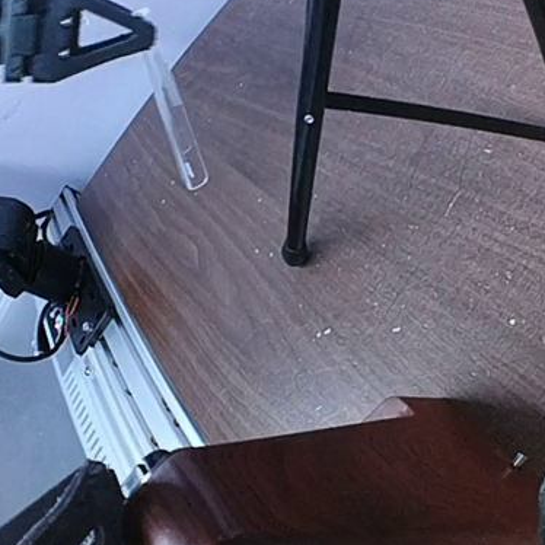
The TCP must translate sideways to align with the tripod leg @ (316, 12), by 0.4 centimetres to the left.
Relative to the camera, the tripod leg @ (316, 12) sits at a depth of 17.4 centimetres.
